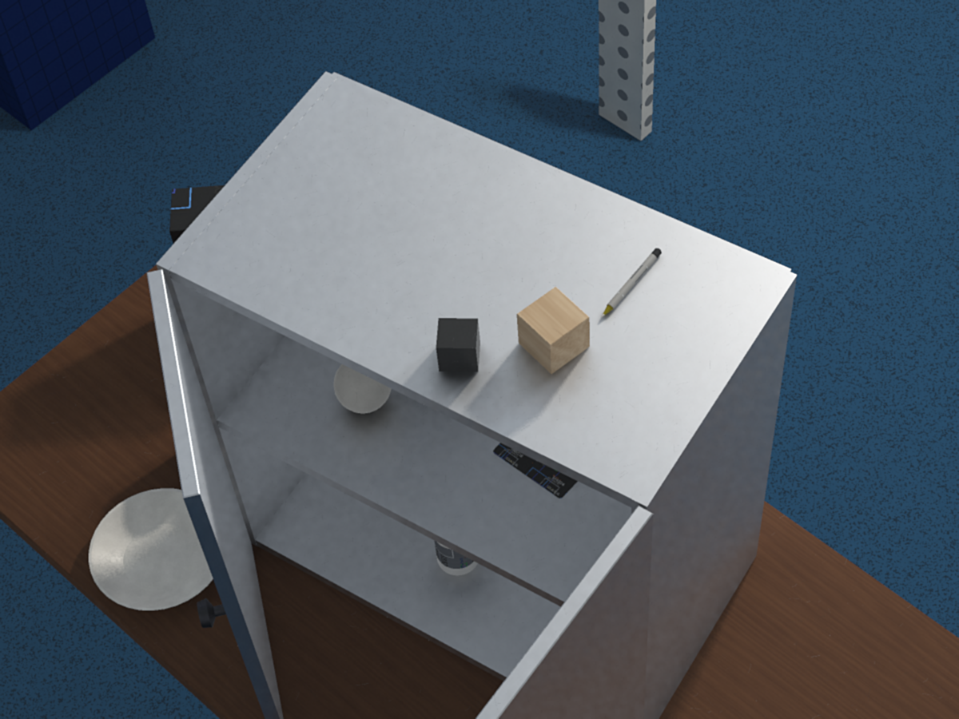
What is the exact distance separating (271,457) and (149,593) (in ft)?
0.68

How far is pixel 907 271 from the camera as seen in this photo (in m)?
3.33

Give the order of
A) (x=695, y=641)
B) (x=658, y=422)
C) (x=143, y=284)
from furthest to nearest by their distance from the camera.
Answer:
1. (x=143, y=284)
2. (x=695, y=641)
3. (x=658, y=422)

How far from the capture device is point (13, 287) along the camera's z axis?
11.249 feet

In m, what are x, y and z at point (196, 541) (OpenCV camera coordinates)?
(-0.314, 0.202, 2.032)

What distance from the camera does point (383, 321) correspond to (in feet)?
5.15

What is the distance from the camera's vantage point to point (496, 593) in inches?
77.20

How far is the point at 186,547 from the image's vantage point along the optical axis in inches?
79.85

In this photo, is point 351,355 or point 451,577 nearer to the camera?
point 351,355

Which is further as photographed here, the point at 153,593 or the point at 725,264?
the point at 153,593

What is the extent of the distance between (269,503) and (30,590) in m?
1.19

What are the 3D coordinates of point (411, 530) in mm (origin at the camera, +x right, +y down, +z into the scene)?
(-74, 189, 2011)

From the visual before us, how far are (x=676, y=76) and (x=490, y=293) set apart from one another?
7.076 feet

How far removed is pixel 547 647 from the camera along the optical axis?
4.548ft

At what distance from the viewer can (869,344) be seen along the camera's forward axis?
10.654ft

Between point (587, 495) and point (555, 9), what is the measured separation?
7.201ft

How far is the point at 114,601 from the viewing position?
6.558 feet
